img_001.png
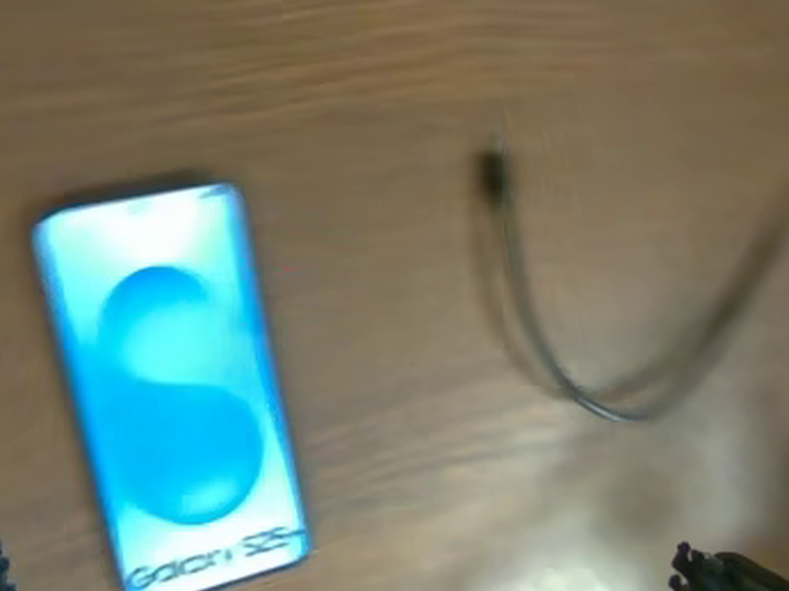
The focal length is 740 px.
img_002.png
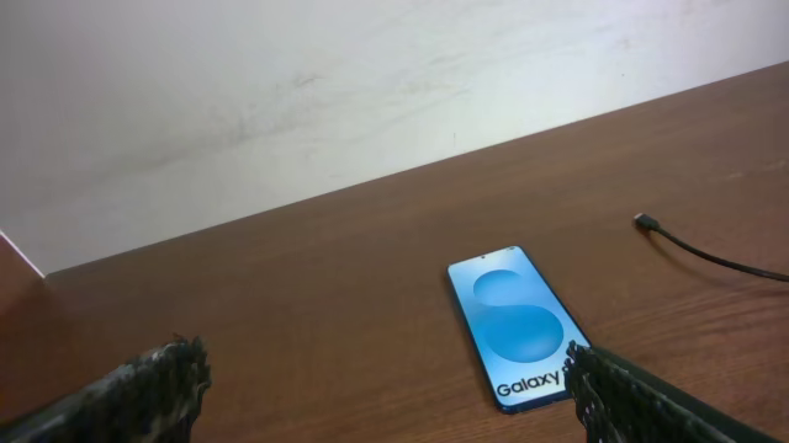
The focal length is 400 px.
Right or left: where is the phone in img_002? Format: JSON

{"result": "right"}

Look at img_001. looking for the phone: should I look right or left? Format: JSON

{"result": "left"}

